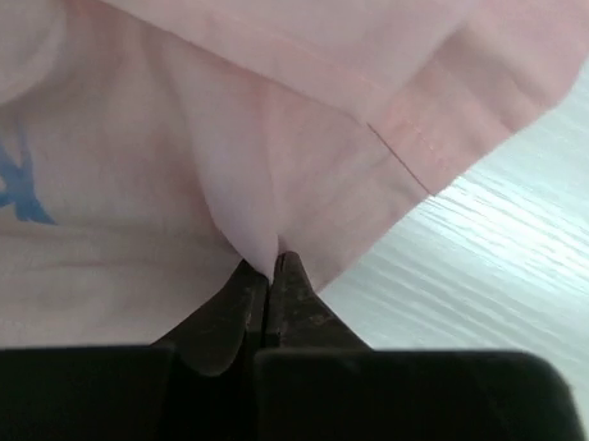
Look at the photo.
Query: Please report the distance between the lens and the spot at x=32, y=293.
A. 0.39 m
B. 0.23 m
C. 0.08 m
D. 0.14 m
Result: D
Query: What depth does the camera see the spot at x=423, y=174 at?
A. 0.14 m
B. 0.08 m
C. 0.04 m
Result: A
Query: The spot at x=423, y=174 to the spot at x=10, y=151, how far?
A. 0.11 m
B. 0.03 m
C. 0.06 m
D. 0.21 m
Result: A
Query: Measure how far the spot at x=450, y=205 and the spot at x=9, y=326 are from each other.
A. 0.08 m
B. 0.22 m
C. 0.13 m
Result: C
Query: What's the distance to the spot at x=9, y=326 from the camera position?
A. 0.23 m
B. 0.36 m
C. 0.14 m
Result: C
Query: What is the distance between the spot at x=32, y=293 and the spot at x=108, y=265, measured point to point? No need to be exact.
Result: 0.02 m
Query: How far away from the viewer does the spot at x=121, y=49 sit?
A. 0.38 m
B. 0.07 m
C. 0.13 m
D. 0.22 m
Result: C
